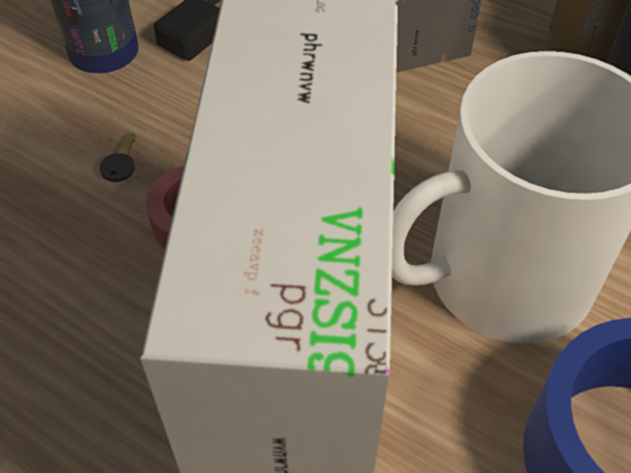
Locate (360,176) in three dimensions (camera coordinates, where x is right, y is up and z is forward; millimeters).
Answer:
(12, 16, 223)

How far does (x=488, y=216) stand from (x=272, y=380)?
187mm

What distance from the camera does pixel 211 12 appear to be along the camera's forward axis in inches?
21.41

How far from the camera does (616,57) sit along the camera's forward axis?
479mm

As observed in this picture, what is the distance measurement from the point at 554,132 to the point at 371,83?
0.647 ft

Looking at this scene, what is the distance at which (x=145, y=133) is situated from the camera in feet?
1.655

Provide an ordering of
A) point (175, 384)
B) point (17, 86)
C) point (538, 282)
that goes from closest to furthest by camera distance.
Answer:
point (175, 384), point (538, 282), point (17, 86)

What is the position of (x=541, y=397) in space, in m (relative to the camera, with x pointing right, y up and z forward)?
(0.098, -0.070, 0.357)

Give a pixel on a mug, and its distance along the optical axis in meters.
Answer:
(514, 227), 0.349 meters

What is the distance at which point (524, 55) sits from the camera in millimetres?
376

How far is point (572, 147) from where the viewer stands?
414 millimetres

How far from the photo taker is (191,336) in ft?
0.633

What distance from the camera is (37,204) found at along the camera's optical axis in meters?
0.471

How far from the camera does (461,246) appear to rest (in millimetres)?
386

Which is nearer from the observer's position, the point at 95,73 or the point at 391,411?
the point at 391,411

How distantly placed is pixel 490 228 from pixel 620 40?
18.6 centimetres

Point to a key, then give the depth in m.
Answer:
(119, 163), 0.485 m

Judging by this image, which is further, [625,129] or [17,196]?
[17,196]

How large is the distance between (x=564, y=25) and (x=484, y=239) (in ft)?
0.768
